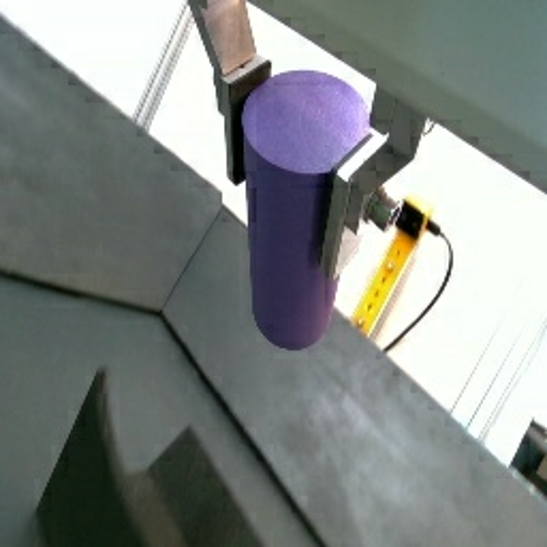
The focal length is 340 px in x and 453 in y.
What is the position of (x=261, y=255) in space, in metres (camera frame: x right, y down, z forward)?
(-0.002, -0.007, 0.144)

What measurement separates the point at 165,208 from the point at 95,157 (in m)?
0.120

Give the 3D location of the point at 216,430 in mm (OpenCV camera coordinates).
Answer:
(-56, 129, 372)

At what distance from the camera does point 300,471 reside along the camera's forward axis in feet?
1.189

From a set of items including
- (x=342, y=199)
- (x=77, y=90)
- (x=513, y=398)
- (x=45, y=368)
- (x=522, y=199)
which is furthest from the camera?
(x=522, y=199)

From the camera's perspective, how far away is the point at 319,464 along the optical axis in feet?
1.203

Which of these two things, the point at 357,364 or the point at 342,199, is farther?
the point at 357,364

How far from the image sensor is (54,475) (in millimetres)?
190

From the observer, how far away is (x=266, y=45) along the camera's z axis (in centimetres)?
80.4

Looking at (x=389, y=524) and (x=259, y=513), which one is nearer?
(x=259, y=513)

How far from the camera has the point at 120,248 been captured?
0.441 m

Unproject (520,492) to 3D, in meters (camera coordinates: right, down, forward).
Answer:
(0.271, 0.174, 0.355)

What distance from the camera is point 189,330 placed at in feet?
1.544

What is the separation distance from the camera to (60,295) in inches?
14.54

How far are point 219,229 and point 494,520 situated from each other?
1.579ft

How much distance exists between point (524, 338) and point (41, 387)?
57.4 cm

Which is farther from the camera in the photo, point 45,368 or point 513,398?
point 513,398

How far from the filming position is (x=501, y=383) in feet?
1.476

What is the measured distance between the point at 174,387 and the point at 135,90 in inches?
31.40

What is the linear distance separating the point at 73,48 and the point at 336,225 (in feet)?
3.146

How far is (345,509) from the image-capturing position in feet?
1.121

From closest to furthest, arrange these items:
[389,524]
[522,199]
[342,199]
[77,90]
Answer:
[342,199], [389,524], [77,90], [522,199]

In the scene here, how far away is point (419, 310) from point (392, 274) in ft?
0.223
